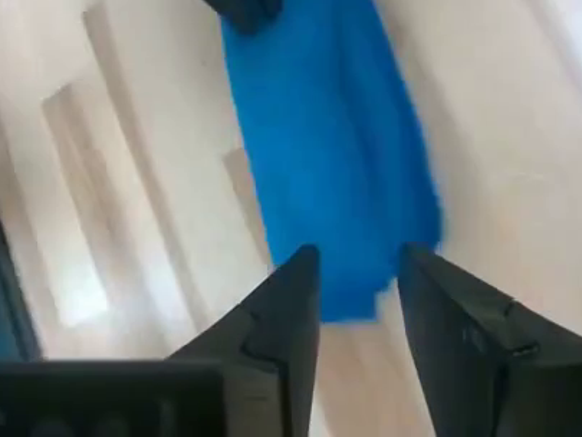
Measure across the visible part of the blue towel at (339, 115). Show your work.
True span ≈ 5.9 cm
Endpoints: (244, 139), (409, 99)
Span in pixels = √((409 - 244)² + (139 - 99)²) = 170 px
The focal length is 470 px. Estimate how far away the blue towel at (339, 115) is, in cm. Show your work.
Distance = focal length × true span / span in pixels = 470 × 5.9 / 170 = 16.3 cm
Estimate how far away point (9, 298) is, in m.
0.26
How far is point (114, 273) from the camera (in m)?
0.23
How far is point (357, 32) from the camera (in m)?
0.16
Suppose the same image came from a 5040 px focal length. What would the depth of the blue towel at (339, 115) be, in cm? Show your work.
Distance = focal length × true span / span in pixels = 5040 × 5.9 / 170 = 174.9 cm
